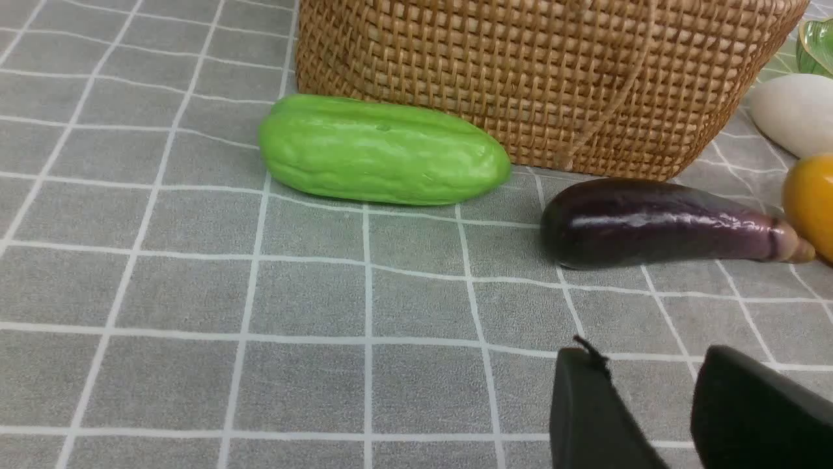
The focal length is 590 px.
> For this image, determine the depth of the eggplant. (Unit: centimetres) Digits only.
28.1
> Is the eggplant's width under 7 cm?
Yes.
